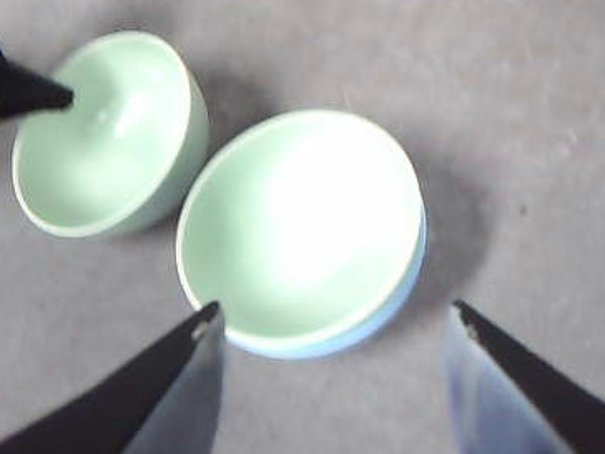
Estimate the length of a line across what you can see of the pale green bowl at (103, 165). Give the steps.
Physical size ≈ 13.7 cm
Edge pixels: (56, 234), (172, 49)
Size in the image = √((172 − 56)² + (234 − 49)²) = 218 px
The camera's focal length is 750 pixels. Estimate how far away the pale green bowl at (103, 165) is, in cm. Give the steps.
Distance from the camera = focal length × physical size / size in the image = 750 × 13.7 / 218 = 47.1 cm
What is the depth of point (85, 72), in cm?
50.5
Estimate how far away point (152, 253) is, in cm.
48.9
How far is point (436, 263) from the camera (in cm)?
44.1
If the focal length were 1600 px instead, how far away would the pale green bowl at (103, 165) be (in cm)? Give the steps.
Distance from the camera = focal length × physical size / size in the image = 1600 × 13.7 / 218 = 100.6 cm
